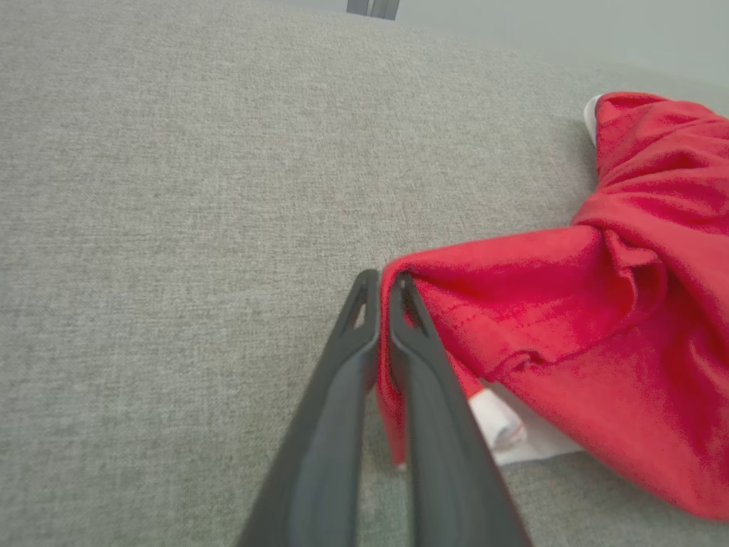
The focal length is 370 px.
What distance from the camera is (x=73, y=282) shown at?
122 millimetres

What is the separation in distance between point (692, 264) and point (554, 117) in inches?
6.71

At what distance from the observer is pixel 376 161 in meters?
0.178

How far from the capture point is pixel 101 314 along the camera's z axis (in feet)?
0.389

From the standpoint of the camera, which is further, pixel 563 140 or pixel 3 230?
pixel 563 140

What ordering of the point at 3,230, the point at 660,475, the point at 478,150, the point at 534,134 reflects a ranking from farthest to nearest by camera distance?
the point at 534,134 > the point at 478,150 > the point at 3,230 > the point at 660,475

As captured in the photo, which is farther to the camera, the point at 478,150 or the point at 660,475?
the point at 478,150

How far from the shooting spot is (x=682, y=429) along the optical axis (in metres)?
0.108

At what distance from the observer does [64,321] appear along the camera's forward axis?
0.115 metres

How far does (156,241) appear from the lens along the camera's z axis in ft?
0.441

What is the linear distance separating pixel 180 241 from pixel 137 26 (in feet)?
0.529

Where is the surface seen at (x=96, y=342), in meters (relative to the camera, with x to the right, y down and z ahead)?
(-0.083, 0.021, 0.114)

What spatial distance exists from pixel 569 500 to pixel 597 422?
36 mm

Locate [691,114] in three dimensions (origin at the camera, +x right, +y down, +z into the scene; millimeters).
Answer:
(172, -84, 182)

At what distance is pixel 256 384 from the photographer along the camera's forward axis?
118mm

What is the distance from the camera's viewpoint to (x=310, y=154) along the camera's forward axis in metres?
0.172

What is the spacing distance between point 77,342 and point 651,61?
0.937 meters

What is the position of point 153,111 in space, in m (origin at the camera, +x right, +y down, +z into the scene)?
(-0.097, -0.075, 0.168)

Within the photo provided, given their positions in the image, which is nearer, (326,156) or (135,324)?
(135,324)

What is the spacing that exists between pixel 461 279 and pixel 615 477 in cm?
9.2

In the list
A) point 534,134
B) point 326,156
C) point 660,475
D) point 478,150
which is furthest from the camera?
point 534,134

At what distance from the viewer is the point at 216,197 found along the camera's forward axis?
14.9 cm
